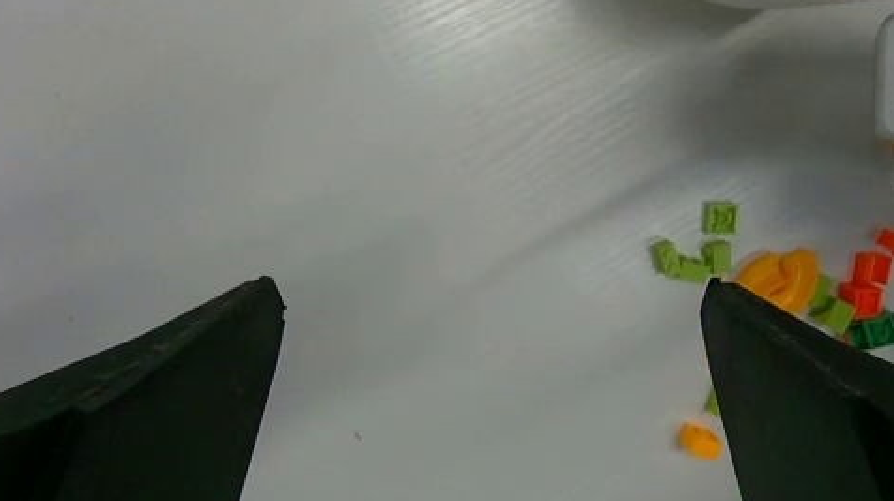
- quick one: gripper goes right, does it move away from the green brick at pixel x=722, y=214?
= No
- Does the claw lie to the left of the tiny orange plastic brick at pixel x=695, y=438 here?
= Yes
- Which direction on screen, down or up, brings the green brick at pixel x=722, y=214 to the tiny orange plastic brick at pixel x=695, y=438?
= down
